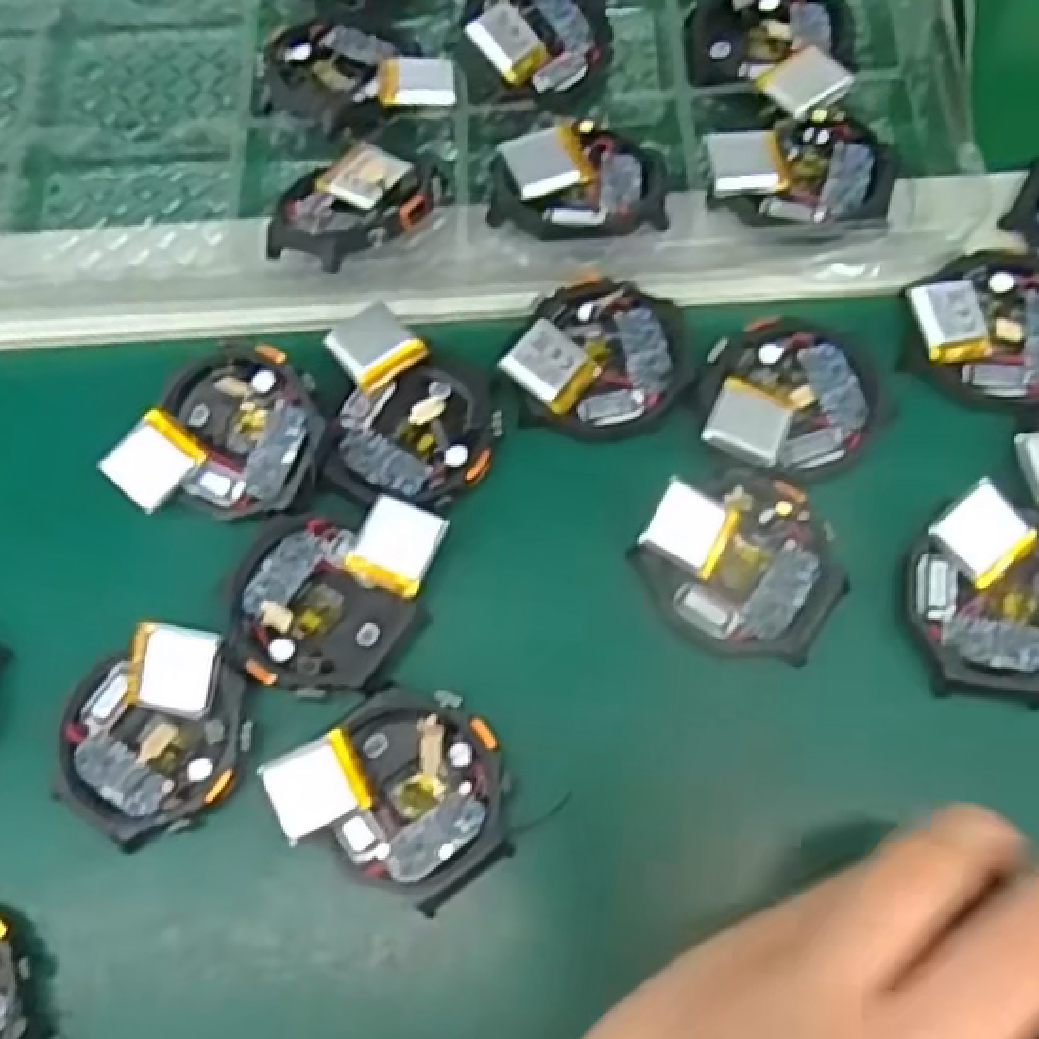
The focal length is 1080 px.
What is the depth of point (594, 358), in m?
0.303
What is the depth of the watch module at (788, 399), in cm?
30.4
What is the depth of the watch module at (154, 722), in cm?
28.2
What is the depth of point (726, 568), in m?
0.282
